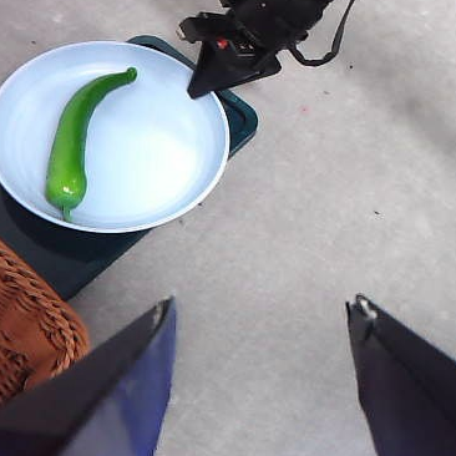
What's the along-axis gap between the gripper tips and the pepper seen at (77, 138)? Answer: Around 13.9in
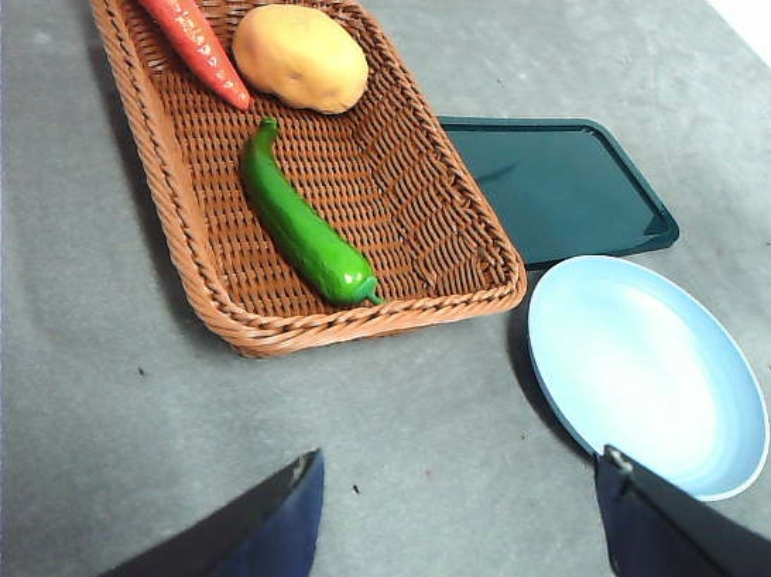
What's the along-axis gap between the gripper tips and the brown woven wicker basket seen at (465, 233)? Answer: Around 11.6in
